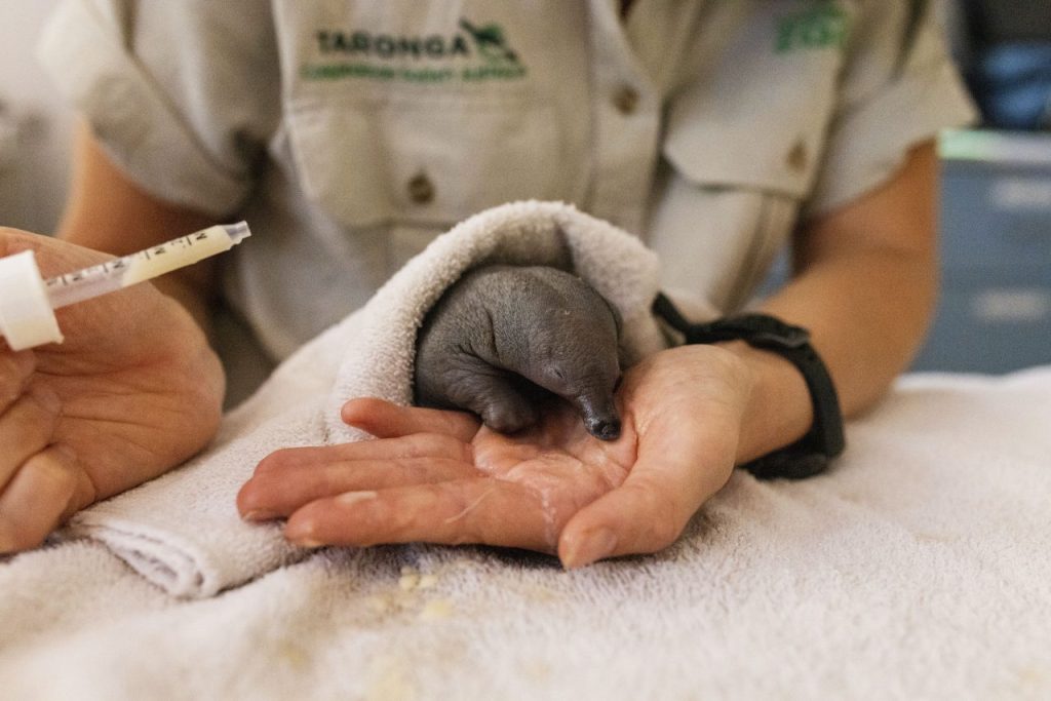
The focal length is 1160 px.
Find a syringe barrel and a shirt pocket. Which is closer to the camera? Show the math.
Syringe barrel: pixel (144, 264), depth ≈ 34.4 cm
Shirt pocket: pixel (424, 158), depth ≈ 54.3 cm
Depths: 34.4 < 54.3
Answer: syringe barrel
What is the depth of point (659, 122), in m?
0.570
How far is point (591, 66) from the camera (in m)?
0.549
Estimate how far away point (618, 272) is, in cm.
42.2
